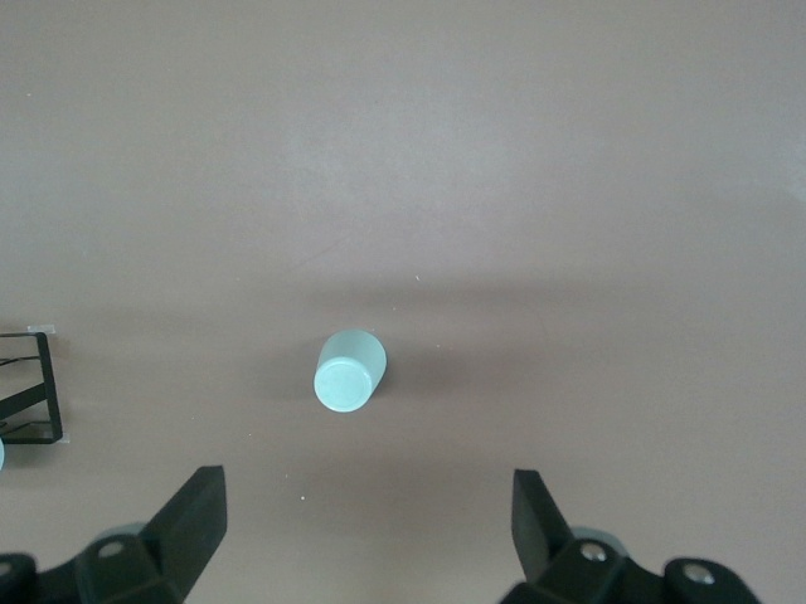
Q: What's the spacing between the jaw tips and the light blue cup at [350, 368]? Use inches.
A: approximately 12.0 in
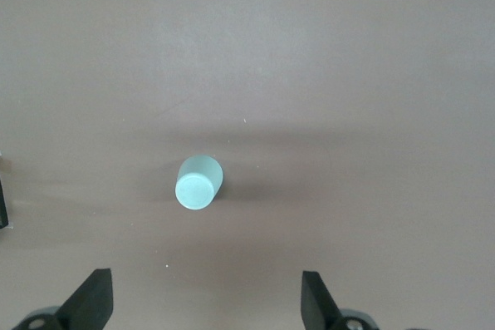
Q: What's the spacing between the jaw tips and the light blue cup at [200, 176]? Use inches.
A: approximately 11.8 in
